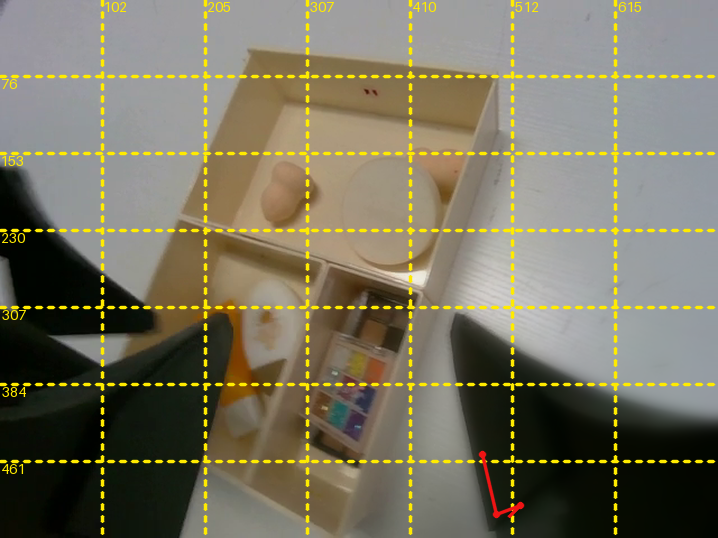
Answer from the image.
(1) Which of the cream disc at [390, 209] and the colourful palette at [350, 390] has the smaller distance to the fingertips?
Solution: colourful palette
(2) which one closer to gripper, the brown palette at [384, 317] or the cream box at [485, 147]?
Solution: brown palette
